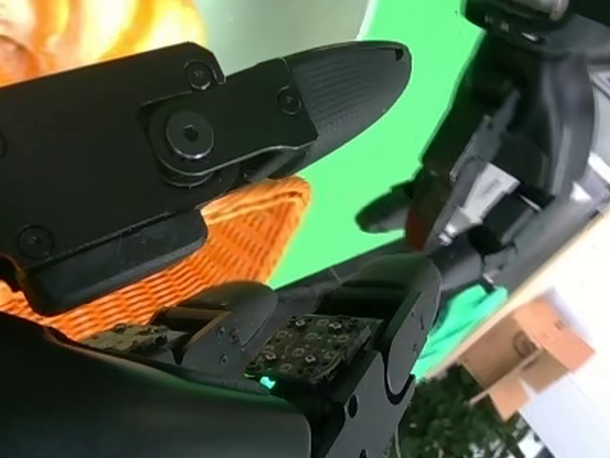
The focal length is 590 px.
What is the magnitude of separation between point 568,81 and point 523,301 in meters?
2.274

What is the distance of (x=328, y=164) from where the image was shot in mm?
571

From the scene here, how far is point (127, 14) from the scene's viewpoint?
0.200 m

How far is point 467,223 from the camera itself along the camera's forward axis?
346mm

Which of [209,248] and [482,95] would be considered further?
[209,248]

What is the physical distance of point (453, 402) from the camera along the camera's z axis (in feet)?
14.699

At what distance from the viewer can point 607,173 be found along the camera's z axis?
2152 mm

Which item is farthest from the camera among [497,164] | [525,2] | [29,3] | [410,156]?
[410,156]

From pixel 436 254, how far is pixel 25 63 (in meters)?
0.229

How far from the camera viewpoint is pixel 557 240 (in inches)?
83.55

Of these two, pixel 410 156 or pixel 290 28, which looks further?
pixel 410 156

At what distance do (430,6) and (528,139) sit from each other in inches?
8.05

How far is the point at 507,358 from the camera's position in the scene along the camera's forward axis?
98.31 inches

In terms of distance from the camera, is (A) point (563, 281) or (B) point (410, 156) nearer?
(B) point (410, 156)

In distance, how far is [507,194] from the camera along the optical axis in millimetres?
345

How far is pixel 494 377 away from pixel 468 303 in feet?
4.570

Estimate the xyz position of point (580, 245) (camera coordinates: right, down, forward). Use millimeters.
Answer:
(980, 58, 2088)

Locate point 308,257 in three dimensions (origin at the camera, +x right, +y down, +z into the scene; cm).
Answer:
(0.5, 3.5, 71.9)

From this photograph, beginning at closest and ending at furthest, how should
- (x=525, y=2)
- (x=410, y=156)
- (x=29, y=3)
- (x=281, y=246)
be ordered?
(x=29, y=3) → (x=525, y=2) → (x=281, y=246) → (x=410, y=156)

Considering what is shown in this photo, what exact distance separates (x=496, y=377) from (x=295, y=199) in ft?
7.928

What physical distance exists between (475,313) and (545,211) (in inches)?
42.63

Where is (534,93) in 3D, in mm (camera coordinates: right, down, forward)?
(121, -71, 315)

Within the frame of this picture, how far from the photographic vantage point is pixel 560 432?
108.51 inches
